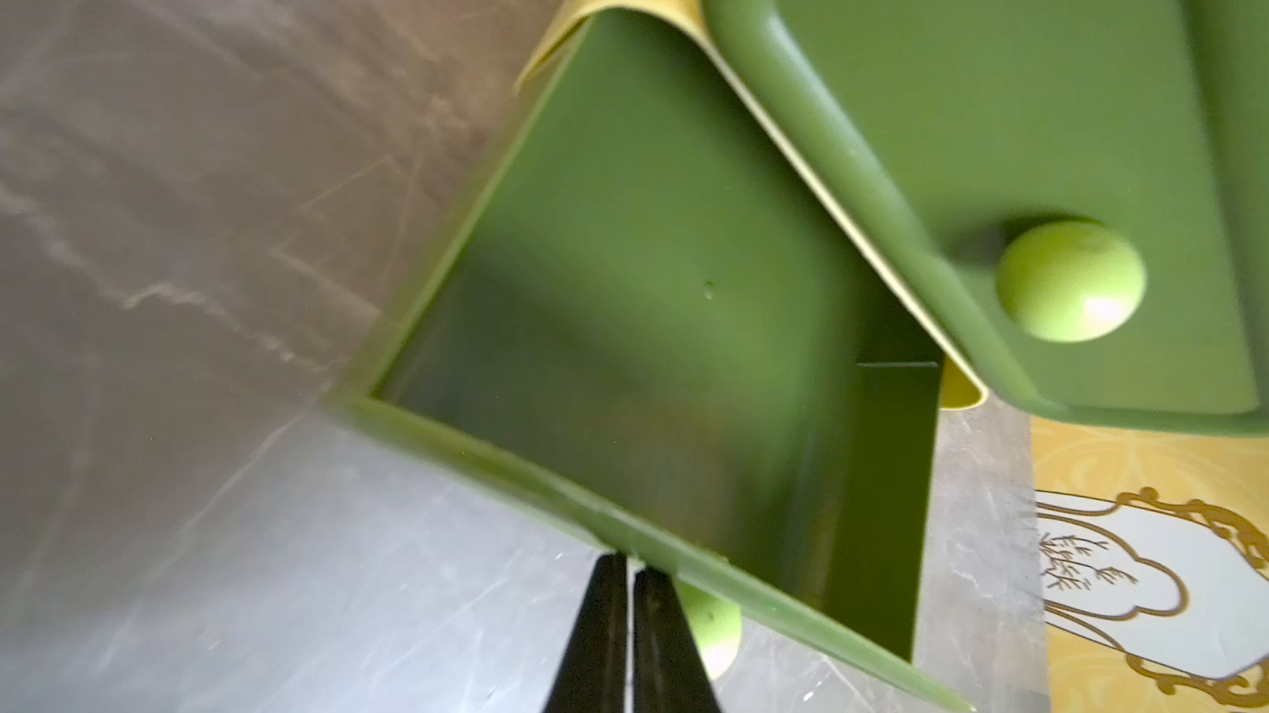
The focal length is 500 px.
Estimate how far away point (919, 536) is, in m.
0.183
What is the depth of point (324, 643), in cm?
11.4
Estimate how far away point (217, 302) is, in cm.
10.7
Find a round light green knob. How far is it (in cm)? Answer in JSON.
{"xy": [1069, 268], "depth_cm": 9.7}
